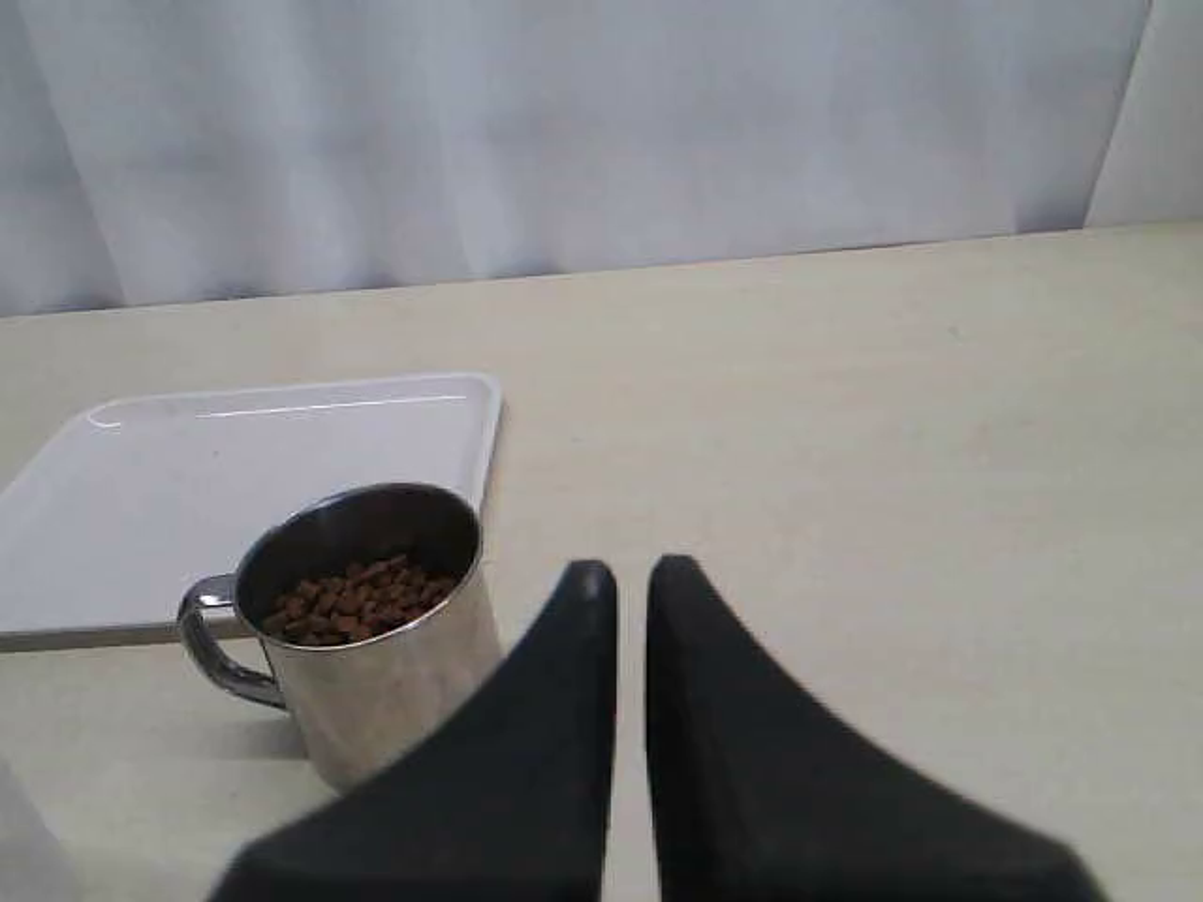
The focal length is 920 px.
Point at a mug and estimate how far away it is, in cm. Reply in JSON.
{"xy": [361, 699], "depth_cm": 30.5}
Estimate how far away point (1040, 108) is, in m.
0.65
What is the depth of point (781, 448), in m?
0.50
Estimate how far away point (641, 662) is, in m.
0.38
